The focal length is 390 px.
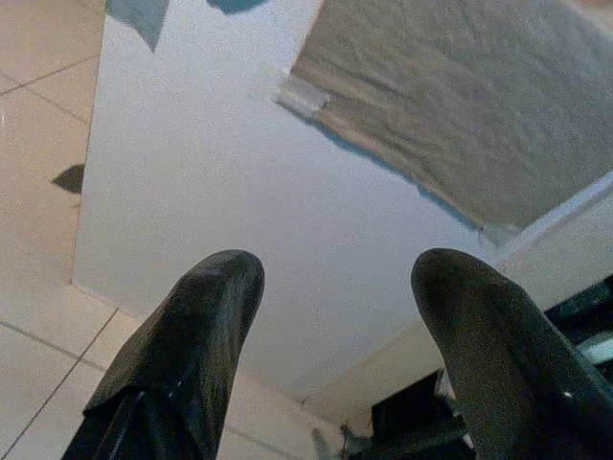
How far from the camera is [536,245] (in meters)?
0.452

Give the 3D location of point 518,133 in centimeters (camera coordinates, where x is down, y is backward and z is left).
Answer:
(-9.0, -37.0, -19.8)

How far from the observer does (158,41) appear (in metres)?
0.408

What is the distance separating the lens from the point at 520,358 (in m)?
0.062

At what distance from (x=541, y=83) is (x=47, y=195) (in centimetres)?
92.9

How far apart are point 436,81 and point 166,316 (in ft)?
1.175

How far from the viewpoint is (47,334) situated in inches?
27.31

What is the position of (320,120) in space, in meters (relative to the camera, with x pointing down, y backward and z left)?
(-0.116, -0.419, -0.009)

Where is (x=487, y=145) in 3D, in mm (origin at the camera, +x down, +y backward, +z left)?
(-83, -385, -174)

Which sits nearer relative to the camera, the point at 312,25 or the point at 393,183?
the point at 312,25

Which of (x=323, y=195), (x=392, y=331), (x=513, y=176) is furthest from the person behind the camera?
(x=392, y=331)

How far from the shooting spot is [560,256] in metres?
0.450

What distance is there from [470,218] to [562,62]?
180 mm

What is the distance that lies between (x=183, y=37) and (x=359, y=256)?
1.095ft

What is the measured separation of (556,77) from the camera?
331 millimetres

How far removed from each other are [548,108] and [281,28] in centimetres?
25.8

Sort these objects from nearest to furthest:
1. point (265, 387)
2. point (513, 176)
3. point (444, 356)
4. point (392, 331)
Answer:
point (444, 356), point (513, 176), point (392, 331), point (265, 387)

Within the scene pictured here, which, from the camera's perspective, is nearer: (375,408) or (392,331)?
(392,331)

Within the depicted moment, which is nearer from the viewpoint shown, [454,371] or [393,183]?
[454,371]

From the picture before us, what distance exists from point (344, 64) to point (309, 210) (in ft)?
0.616

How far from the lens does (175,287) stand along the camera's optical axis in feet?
0.251

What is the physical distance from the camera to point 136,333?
0.228ft

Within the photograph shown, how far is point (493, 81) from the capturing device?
346 millimetres
